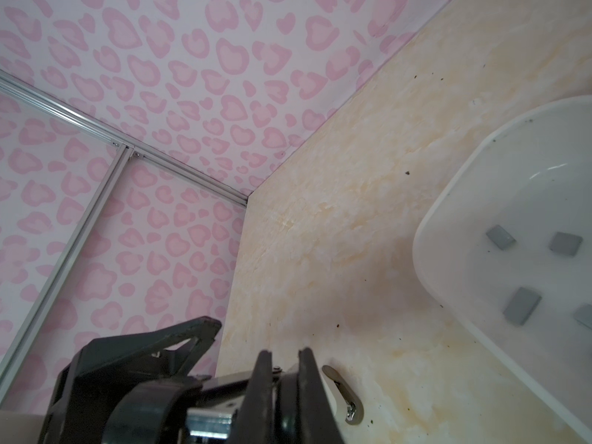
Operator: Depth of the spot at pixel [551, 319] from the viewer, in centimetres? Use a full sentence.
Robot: The spot at pixel [551, 319] lies at roughly 19.8 centimetres from the camera.
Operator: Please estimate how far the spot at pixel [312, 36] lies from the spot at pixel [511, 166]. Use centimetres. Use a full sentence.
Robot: A string stretched from the spot at pixel [312, 36] to the spot at pixel [511, 166] would measure 42.8 centimetres.
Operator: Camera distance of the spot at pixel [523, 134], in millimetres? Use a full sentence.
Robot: In this image, the depth of the spot at pixel [523, 134] is roughly 210 millimetres.
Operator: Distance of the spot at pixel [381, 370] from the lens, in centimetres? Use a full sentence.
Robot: The distance from the camera to the spot at pixel [381, 370] is 28.9 centimetres.
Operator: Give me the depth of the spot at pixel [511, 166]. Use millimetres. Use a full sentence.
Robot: The camera is separated from the spot at pixel [511, 166] by 229 millimetres.
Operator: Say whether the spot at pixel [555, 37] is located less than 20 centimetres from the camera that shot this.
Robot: No.
